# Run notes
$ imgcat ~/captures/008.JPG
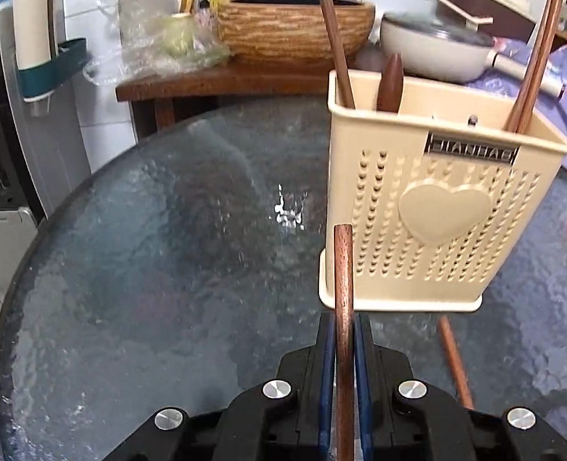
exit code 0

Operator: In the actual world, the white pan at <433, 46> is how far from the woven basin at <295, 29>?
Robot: 28.9 centimeters.
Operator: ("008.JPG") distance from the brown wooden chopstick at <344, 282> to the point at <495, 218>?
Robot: 12.3 centimeters.
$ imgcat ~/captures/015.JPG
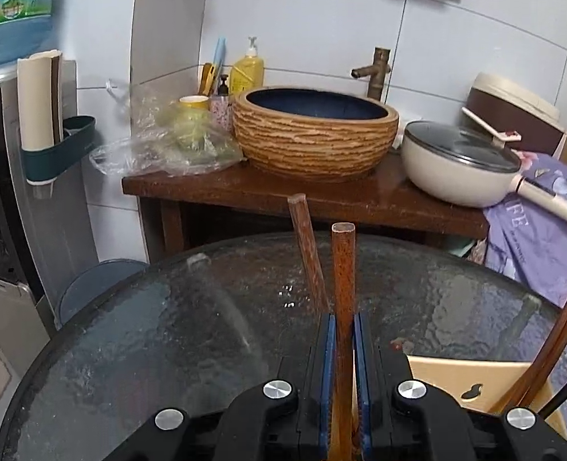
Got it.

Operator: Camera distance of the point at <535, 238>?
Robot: 61.1 centimeters.
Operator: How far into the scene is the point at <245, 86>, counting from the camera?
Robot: 93.6 centimeters.
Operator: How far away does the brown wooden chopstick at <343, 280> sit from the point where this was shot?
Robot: 12.6 centimeters.
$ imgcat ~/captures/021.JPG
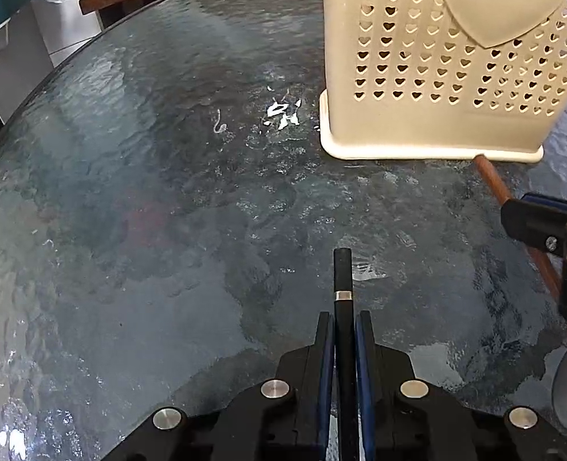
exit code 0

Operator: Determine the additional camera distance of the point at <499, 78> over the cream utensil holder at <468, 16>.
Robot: 2.3 centimeters.
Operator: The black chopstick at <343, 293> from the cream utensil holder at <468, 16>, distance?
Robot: 11.6 centimeters.
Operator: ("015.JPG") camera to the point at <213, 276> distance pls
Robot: 46.8 centimeters.
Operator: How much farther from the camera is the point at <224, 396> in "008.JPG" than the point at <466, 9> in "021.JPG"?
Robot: 11.0 centimeters.
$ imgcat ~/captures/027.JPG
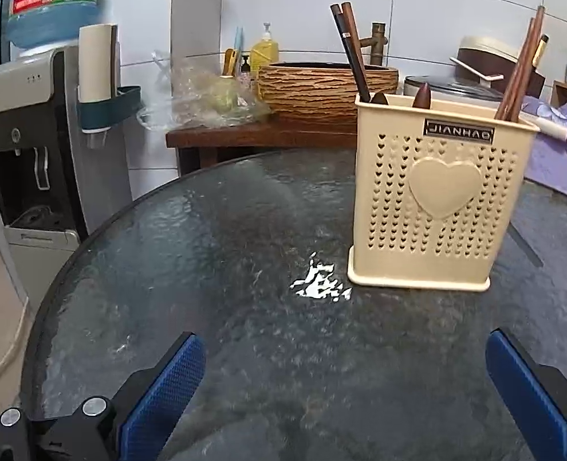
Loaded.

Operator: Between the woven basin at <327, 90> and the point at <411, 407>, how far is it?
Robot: 71.6 centimeters.
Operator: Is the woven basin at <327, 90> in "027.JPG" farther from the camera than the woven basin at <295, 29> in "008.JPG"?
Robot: Yep.
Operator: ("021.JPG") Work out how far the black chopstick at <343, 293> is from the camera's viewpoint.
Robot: 12.5 centimeters.
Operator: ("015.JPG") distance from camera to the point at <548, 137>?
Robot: 72.9 centimeters.
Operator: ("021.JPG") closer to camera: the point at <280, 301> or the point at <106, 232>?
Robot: The point at <280, 301>.
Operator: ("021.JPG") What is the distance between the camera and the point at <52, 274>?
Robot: 15.9 centimeters.
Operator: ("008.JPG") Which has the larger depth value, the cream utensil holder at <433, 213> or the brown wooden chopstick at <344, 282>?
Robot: The cream utensil holder.
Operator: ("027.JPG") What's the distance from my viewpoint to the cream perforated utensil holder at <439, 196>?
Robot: 24.4 centimeters.
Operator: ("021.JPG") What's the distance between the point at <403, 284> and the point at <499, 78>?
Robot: 10.2 centimeters.
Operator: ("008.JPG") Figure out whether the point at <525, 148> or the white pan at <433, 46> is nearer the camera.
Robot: The point at <525, 148>.
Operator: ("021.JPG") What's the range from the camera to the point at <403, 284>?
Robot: 13.7 centimeters.
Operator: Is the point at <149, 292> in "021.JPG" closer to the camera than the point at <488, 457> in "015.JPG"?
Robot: Nope.
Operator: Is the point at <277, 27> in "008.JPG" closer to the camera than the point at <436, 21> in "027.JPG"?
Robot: Yep.
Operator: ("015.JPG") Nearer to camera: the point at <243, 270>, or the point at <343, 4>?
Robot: The point at <243, 270>.
